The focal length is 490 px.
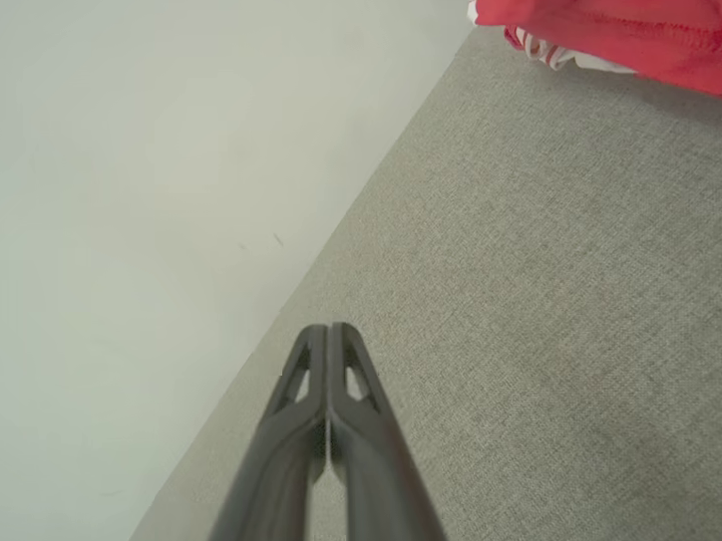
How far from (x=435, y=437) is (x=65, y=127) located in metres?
0.56

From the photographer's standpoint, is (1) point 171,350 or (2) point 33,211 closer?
(2) point 33,211

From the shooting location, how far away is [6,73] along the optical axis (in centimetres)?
53.1

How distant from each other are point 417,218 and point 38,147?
468mm

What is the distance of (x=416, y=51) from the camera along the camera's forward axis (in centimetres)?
59.5

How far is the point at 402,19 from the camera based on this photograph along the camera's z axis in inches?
22.83

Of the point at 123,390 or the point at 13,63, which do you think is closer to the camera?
the point at 13,63

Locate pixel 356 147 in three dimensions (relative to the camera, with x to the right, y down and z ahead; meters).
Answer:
(-0.007, -0.152, 0.626)

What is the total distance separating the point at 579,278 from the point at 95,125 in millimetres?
561

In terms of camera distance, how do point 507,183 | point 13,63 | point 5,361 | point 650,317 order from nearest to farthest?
1. point 650,317
2. point 507,183
3. point 13,63
4. point 5,361

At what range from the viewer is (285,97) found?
590 mm

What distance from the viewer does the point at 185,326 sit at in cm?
67.9

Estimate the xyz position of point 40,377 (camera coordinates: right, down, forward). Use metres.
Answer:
(-0.464, 0.153, 0.670)

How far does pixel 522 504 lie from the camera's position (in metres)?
0.18

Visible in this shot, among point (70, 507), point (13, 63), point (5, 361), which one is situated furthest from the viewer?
point (70, 507)

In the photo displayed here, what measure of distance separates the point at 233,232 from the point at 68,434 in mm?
425

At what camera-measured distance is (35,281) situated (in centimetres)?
61.9

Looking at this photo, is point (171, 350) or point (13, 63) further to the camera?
point (171, 350)

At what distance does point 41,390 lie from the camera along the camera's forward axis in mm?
676

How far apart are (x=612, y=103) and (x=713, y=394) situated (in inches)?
6.18

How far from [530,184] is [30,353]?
0.69 m

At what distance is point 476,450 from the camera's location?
0.21m

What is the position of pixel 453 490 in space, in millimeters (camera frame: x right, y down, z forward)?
(41, 97, 206)
